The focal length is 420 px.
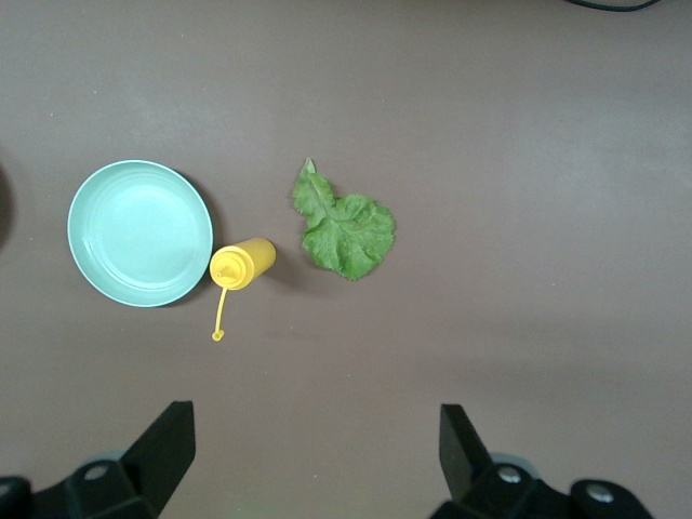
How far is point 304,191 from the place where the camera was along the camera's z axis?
56.2cm

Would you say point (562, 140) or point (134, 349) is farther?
point (134, 349)

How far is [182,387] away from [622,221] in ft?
2.181

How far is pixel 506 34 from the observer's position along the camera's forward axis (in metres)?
0.530

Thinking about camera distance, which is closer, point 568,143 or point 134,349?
point 568,143

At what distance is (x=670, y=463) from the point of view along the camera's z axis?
0.611 meters

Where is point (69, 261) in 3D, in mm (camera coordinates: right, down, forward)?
(-400, 0, 594)

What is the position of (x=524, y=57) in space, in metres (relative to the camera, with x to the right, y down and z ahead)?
(0.227, -0.262, 0.534)

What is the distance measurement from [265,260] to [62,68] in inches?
15.03

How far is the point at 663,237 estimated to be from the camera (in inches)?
22.15

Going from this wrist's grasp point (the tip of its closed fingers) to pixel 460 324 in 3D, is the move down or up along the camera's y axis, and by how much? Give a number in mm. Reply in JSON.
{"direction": "down", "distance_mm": 30}

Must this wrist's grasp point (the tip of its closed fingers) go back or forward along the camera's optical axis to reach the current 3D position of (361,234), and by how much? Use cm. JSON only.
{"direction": "forward", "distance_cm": 40.1}

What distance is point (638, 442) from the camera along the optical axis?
0.608 meters

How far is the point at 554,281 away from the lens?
0.576 m

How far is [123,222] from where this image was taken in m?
0.577

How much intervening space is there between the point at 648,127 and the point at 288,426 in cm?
64.5

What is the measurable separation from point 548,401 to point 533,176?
32.3 cm

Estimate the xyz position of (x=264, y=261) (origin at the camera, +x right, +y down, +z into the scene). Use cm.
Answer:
(-10.3, 0.0, 51.0)

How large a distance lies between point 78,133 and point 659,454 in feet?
3.103

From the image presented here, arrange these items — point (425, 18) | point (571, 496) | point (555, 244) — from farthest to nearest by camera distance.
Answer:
point (555, 244) > point (425, 18) > point (571, 496)

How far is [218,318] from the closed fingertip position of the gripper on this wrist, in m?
0.319

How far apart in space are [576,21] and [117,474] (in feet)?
2.141

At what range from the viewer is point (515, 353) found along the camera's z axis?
593mm

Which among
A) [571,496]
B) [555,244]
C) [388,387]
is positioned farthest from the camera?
[388,387]

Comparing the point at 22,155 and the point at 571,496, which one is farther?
the point at 22,155

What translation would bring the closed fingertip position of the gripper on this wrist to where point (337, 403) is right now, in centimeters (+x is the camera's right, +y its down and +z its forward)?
(-0.5, 14.9, 44.9)

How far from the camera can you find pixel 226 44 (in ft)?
1.779
